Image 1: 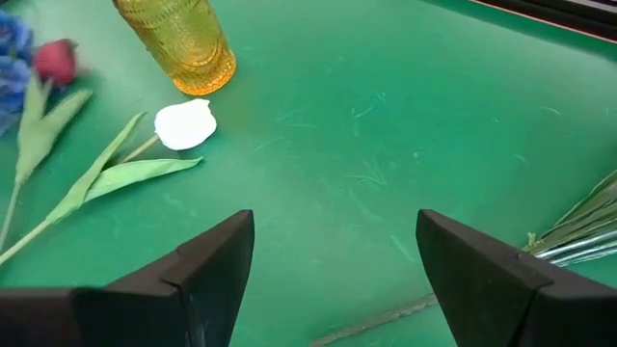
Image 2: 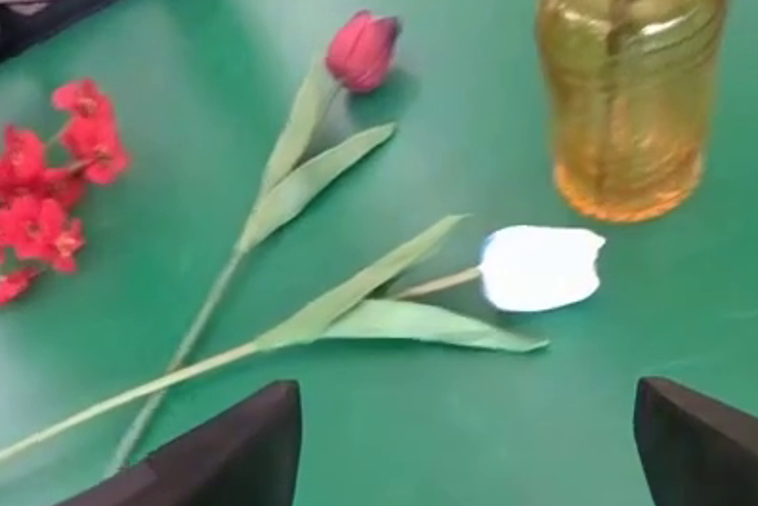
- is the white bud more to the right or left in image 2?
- Right.
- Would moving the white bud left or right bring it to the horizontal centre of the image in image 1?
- Right.
